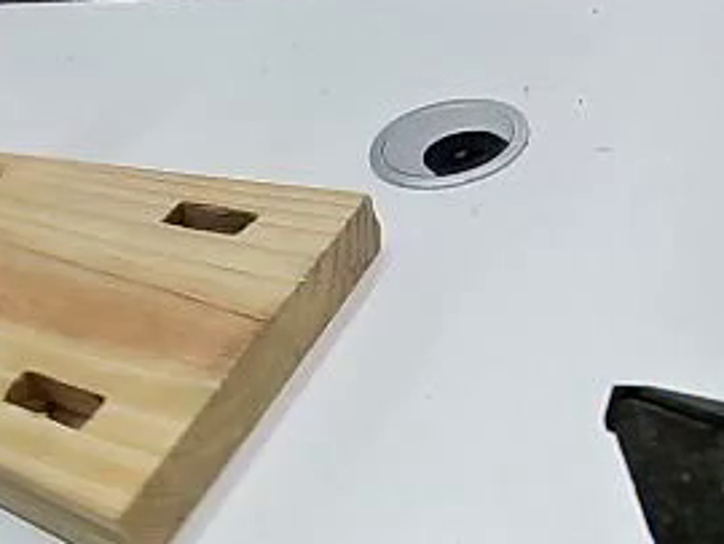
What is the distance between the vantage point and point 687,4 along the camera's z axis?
1.184 feet

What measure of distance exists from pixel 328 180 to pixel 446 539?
162 millimetres

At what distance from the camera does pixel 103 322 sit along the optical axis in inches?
9.62

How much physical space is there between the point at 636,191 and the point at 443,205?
60 millimetres

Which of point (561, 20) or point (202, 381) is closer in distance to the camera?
point (202, 381)

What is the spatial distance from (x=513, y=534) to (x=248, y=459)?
0.238 ft

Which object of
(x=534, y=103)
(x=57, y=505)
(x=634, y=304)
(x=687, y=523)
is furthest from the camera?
(x=534, y=103)

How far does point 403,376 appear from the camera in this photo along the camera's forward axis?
0.777 ft

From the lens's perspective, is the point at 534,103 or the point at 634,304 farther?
the point at 534,103

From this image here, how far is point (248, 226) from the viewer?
0.906ft

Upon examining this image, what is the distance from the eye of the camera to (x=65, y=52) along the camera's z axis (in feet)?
1.564

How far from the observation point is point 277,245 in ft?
0.848

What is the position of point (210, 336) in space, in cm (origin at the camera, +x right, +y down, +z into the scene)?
(-4.4, 1.9, 23.2)

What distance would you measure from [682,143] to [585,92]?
0.047 metres

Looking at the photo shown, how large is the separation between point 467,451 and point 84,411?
10.8 cm

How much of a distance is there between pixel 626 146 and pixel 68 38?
1.140 feet

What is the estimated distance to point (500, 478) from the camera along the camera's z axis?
0.206 m

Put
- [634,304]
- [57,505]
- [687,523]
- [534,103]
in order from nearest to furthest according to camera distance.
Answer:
[687,523]
[57,505]
[634,304]
[534,103]

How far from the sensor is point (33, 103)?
1.423 feet

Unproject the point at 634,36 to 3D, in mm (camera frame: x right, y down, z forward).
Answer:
(104, -91, 351)

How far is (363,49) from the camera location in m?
0.394

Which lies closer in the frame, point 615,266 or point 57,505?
point 57,505

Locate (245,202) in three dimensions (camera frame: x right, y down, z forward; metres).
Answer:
(-0.040, -0.024, 0.281)
